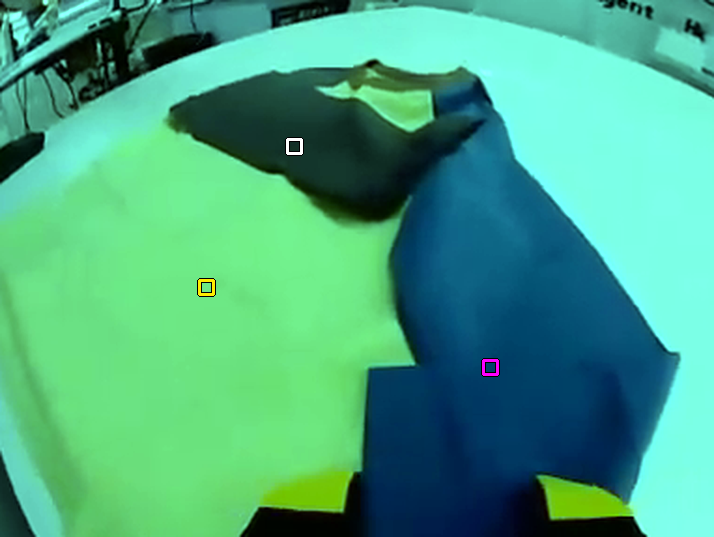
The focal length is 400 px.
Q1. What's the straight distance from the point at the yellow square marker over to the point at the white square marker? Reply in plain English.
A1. 13.3 centimetres

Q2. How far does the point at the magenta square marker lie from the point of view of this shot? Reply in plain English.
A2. Maybe 14.1 centimetres.

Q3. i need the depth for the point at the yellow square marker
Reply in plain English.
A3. The camera is 18.4 centimetres from the point at the yellow square marker.

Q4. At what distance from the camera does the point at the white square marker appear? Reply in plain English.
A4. 27.3 centimetres from the camera.

